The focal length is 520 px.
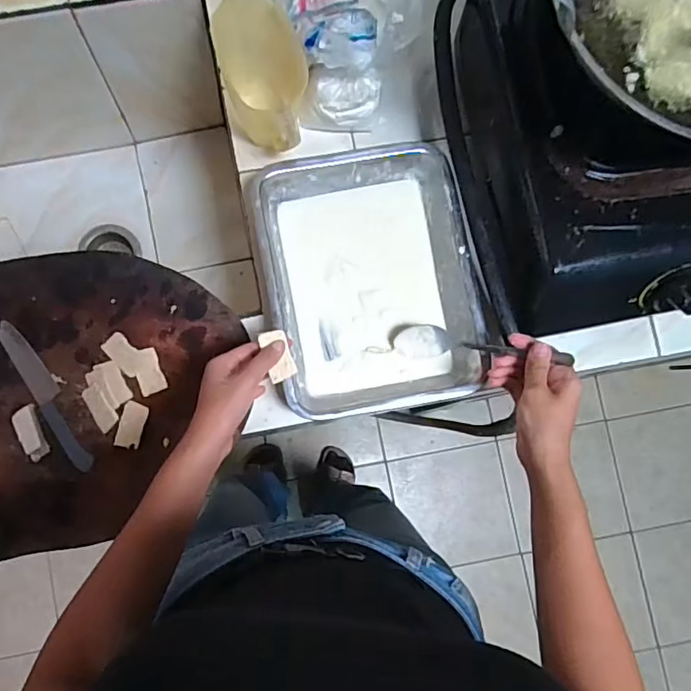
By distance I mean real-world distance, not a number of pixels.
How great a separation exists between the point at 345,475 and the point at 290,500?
153mm

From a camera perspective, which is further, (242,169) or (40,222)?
(40,222)

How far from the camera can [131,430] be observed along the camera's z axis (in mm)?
520

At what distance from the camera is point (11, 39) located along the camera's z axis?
2.359ft

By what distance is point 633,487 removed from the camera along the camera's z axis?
138.3 centimetres

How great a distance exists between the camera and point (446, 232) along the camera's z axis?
0.60 m

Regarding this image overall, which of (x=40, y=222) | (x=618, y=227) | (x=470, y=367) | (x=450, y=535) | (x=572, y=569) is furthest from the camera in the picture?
(x=450, y=535)

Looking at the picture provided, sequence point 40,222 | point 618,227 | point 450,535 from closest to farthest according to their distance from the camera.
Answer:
point 618,227, point 40,222, point 450,535

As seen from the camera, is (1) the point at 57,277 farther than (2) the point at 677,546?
No

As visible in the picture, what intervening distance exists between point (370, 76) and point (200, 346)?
0.34 m

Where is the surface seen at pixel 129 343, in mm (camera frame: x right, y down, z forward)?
(-230, -1, 535)

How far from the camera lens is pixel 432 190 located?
61.2 cm

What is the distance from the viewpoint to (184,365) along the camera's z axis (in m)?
0.54

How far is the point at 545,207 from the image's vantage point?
0.52 m

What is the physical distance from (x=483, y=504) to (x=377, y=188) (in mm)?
965

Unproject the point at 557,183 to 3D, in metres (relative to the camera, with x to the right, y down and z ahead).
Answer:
(0.194, -0.147, 0.522)

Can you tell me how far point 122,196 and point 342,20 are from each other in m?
0.49

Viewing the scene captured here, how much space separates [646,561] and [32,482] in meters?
1.45

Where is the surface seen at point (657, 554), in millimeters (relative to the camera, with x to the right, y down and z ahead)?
(790, 541, 1358)

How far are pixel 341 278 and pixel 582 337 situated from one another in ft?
0.96

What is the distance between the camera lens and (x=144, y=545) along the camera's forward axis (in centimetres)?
36.6

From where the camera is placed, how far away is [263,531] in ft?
1.45

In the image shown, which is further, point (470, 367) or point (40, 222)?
point (40, 222)
